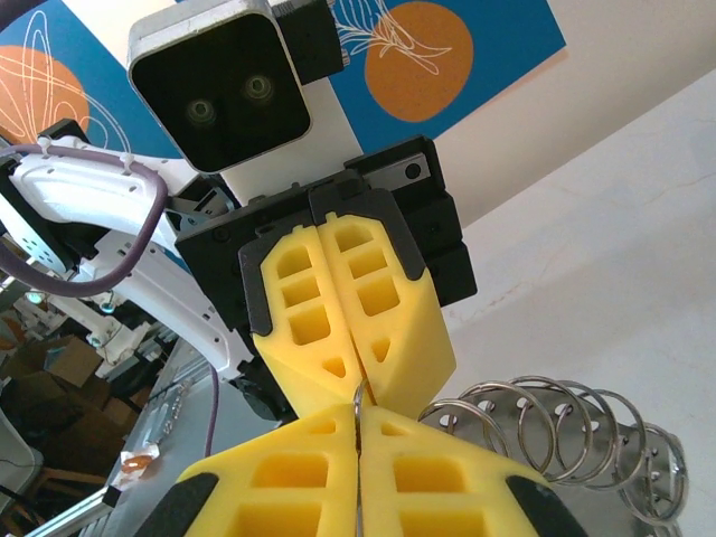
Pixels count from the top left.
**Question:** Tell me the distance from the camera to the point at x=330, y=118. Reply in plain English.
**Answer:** The point at x=330, y=118 sits about 15.0cm away.

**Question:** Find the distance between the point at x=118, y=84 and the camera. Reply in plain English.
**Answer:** Approximately 64.8cm.

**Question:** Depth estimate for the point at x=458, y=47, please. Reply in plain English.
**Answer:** 63.2cm from the camera.

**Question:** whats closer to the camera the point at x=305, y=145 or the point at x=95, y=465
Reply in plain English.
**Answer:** The point at x=305, y=145 is in front.

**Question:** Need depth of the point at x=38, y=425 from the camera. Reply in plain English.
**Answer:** About 266.2cm.

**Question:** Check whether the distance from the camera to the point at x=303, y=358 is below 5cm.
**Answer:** No.

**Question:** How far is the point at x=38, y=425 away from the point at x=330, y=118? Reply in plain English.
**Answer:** ~332.7cm

